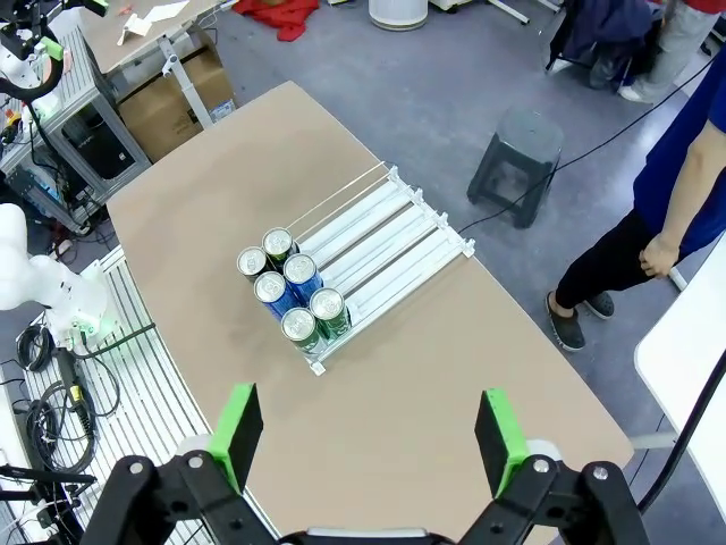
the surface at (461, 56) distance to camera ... 2.22 m
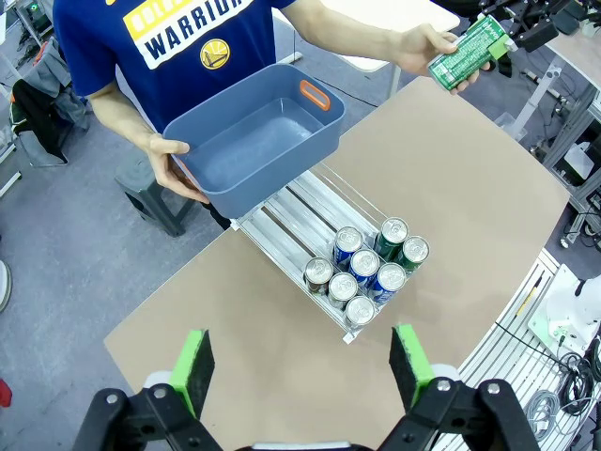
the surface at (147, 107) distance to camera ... 0.64 m
